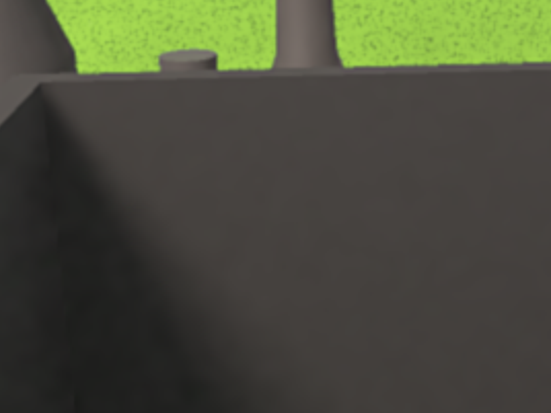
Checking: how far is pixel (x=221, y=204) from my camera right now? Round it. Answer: 46 centimeters
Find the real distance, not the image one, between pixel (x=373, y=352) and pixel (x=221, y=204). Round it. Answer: 8 centimeters
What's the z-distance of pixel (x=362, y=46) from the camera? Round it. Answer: 97 centimeters
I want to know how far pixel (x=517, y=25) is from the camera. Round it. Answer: 98 centimeters
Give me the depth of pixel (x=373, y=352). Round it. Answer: 48 centimeters
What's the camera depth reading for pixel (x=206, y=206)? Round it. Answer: 46 centimeters
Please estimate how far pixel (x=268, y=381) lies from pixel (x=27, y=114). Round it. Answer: 13 centimeters
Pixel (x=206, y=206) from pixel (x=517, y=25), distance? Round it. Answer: 57 centimeters
